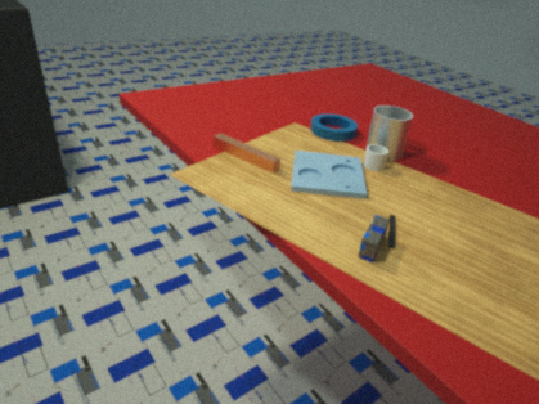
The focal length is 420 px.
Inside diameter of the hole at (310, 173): 0.046 m
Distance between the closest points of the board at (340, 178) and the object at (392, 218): 0.061 m
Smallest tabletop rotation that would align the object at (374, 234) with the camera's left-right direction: 62°
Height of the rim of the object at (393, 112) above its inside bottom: 0.094 m
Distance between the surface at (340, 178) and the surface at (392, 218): 0.139 m
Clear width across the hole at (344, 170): 0.052 m
